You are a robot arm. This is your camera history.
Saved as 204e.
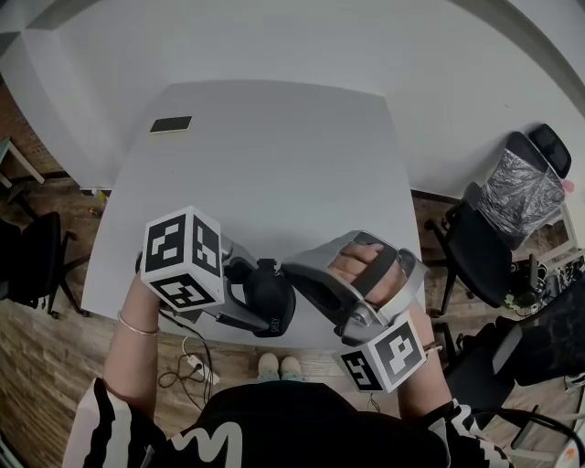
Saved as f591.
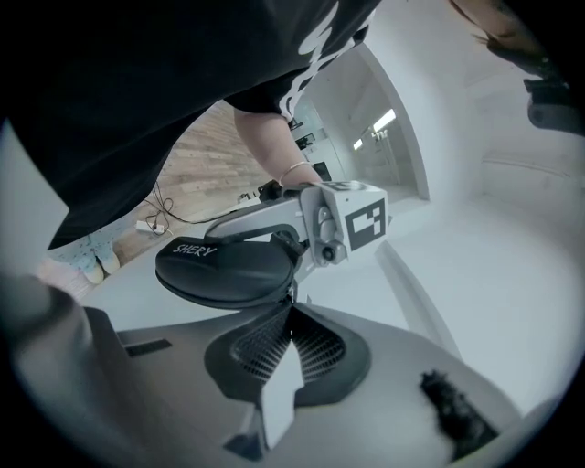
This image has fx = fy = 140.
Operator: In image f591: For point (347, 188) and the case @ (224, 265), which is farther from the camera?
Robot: point (347, 188)
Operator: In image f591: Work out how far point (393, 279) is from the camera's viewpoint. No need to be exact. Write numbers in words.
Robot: one thousand sixteen millimetres
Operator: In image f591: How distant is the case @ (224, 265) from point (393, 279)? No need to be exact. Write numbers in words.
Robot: one thousand three hundred fifty-seven millimetres
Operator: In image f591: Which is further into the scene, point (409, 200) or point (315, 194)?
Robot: point (409, 200)
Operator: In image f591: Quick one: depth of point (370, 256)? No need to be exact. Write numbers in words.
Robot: one thousand four hundred four millimetres
